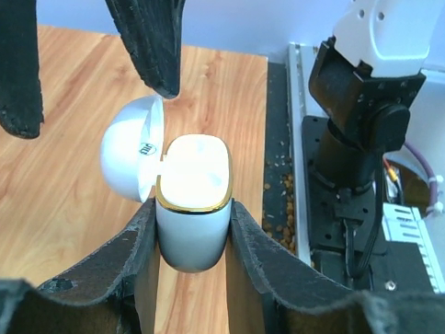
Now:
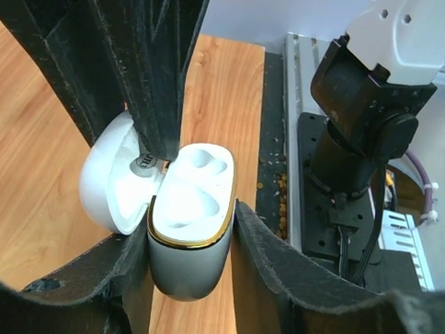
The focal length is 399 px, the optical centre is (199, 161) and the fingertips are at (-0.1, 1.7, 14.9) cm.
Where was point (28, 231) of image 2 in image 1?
[47, 233]
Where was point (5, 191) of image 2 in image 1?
[25, 198]
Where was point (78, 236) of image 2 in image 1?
[93, 236]
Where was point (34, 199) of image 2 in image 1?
[52, 204]
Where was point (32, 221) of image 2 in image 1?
[51, 224]
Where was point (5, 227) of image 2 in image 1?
[26, 231]
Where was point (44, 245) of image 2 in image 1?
[62, 246]
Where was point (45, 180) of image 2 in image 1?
[62, 187]
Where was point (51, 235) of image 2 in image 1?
[69, 236]
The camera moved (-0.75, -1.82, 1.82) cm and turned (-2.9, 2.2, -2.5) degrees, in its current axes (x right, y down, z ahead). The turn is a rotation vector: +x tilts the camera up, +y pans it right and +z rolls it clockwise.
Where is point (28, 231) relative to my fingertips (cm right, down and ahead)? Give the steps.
Match in image 1: (47, 233)
Lens distortion: small
With the camera's turn undone = (47, 233) rotated by (2.9, -2.2, 2.5) degrees = (28, 206)
Disparity in y = 206 - 231 = -25 px
Pixels from centre = 206 - 161 = 45 px
Depth = (focal length * move down - pixels from centre * move ahead) / disparity = (399 * (-1.82) - 45 * 1.82) / (-25) = (-726.18 - 81.9) / (-25) = -808.08 / (-25) = 32.3 cm
Right of the camera ~ -14.0 cm
Down from the camera ~ 5.7 cm
Offset = (right, down, depth) - fingertips = (-14.0, 5.7, 32.3) - (-0.1, 1.7, 14.9) = (-13.9, 4.0, 17.4) cm
Would the fingertips close on that exact spot? no
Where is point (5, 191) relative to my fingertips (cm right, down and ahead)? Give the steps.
Match in image 1: (25, 198)
Lens distortion: small
With the camera's turn undone = (25, 198) rotated by (2.9, -2.2, 2.5) degrees = (6, 170)
Disparity in y = 170 - 191 = -21 px
Pixels from centre = 170 - 161 = 9 px
Depth = (focal length * move down - pixels from centre * move ahead) / disparity = (399 * (-1.82) - 9 * 1.82) / (-21) = (-726.18 - 16.38) / (-21) = -742.56 / (-21) = 35.4 cm
Right of the camera = (x - centre x) * depth / focal length = (5 - 199) * 35.4 / 399 = -17.2 cm
Down from the camera = (y - centre y) * depth / focal length = (191 - 161) * 35.4 / 399 = 2.7 cm
Offset = (right, down, depth) - fingertips = (-17.2, 2.7, 35.4) - (-0.1, 1.7, 14.9) = (-17.1, 1.0, 20.5) cm
Would the fingertips close on that exact spot? no
